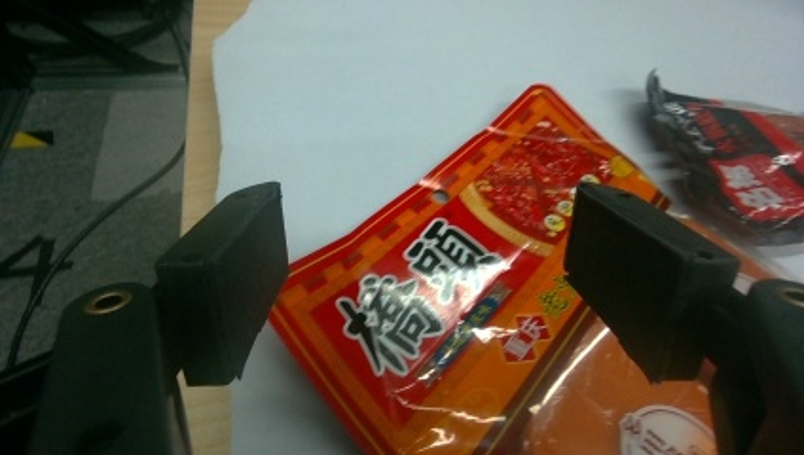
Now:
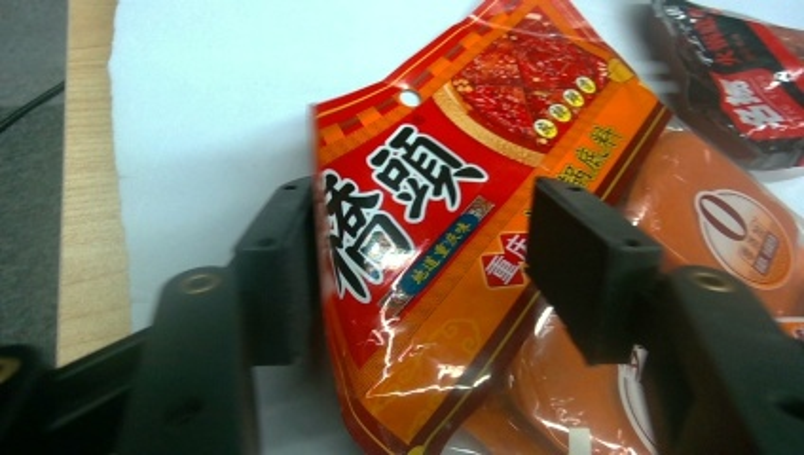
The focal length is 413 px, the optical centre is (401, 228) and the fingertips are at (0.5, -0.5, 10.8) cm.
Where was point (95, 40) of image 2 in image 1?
[205, 172]
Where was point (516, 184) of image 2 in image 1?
[530, 272]
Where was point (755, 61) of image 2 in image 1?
[753, 147]
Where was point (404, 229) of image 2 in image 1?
[436, 310]
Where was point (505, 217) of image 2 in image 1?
[520, 301]
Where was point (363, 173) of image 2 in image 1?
[401, 266]
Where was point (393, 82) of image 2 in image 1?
[426, 183]
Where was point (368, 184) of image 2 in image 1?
[405, 275]
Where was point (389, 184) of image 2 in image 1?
[424, 272]
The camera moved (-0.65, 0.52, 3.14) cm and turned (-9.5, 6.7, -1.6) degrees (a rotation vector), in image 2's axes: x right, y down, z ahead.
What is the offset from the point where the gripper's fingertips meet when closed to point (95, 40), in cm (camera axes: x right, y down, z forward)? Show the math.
Same point in image 1: (205, 172)
Lens distortion: small
With the camera's turn undone = (205, 172) rotated by (9.5, -6.7, 1.6) degrees = (135, 87)
Parallax in y = 87 − 40 = 47 px
Pixels from centre = 87 − 228 = -141 px
Depth = (focal length × move down − pixels from centre × move ahead) ÷ parallax = (413 × 0.52 − (-141) × 3.14) ÷ 47 = (214.76 − (-442.74)) ÷ 47 = 657.5 ÷ 47 = 14.0 cm
Right of the camera = (x − centre x) × depth ÷ focal length = (95 − 401) × 14.0 ÷ 413 = -10.4 cm
Down from the camera = (y − centre y) × depth ÷ focal length = (40 − 228) × 14.0 ÷ 413 = -6.4 cm
Offset = (right, down, depth) − fingertips = (-10.4, -6.4, 14.0) − (0.5, -0.5, 10.8) = (-10.9, -5.9, 3.2) cm
Between the fingers? no
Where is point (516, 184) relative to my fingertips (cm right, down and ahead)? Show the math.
Same point in image 1: (530, 272)
Lens distortion: small
With the camera's turn undone = (530, 272) rotated by (9.5, -6.7, 1.6) degrees = (478, 206)
Parallax in x = 478 − 516 = -38 px
Pixels from centre = 478 − 401 = 77 px
Depth = (focal length × move right − pixels from centre × move ahead) ÷ parallax = (413 × (-0.65) − 77 × 3.14) ÷ (-38) = (-268.45 − 241.78) ÷ (-38) = -510.23 ÷ (-38) = 13.4 cm
Right of the camera = (x − centre x) × depth ÷ focal length = (516 − 401) × 13.4 ÷ 413 = 3.7 cm
Down from the camera = (y − centre y) × depth ÷ focal length = (184 − 228) × 13.4 ÷ 413 = -1.4 cm
Offset = (right, down, depth) − fingertips = (3.7, -1.4, 13.4) − (0.5, -0.5, 10.8) = (3.2, -0.9, 2.6) cm
Between the fingers? no
